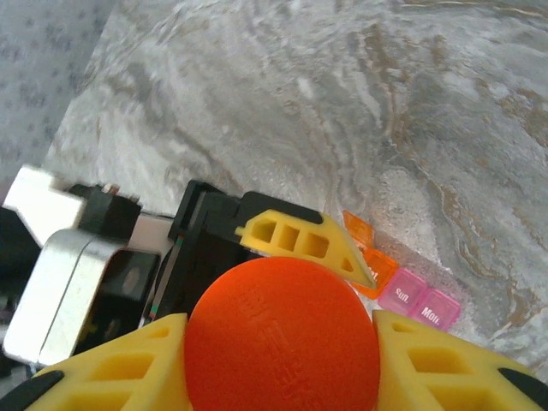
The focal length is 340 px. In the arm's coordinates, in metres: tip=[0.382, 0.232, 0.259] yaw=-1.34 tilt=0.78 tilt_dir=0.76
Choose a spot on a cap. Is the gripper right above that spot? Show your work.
Cap: pixel (282, 364)
Spot straight below the gripper: (278, 332)
Gap right in the image ≈ 0.007 m
Gap up in the image ≈ -0.005 m
Image right, in the arm's axes = (cos(yaw), sin(yaw)) = (cos(-1.34), sin(-1.34)) = (0.229, -0.973)
Image up, in the arm's axes = (-sin(yaw), cos(yaw)) = (0.973, 0.229)
Move = gap right * image right + gap up * image up = 0.007 * (0.229, -0.973) + (-0.005) * (0.973, 0.229) = (-0.003, -0.008) m
Target = tip + move = (0.382, 0.232) + (-0.003, -0.008) = (0.379, 0.224) m
Distance to move = sqrt((-0.003)^2 + (-0.008)^2) = 0.009 m
Lined up (within 0.02 m)? 0.009 < 0.02, so yes
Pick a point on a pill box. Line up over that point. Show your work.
Pill box: pixel (402, 282)
Spot straight below the gripper: (278, 332)
Gap right in the image ≈ 0.007 m
Gap up in the image ≈ 0.008 m
Image right, in the arm's axes = (cos(yaw), sin(yaw)) = (cos(-1.34), sin(-1.34)) = (0.229, -0.973)
Image up, in the arm's axes = (-sin(yaw), cos(yaw)) = (0.973, 0.229)
Move = gap right * image right + gap up * image up = 0.007 * (0.229, -0.973) + 0.008 * (0.973, 0.229) = (0.009, -0.005) m
Target = tip + move = (0.382, 0.232) + (0.009, -0.005) = (0.391, 0.227) m
Distance to move = sqrt(0.009^2 + (-0.005)^2) = 0.010 m
Lined up already (within 0.02 m)? 0.010 < 0.02, so yes
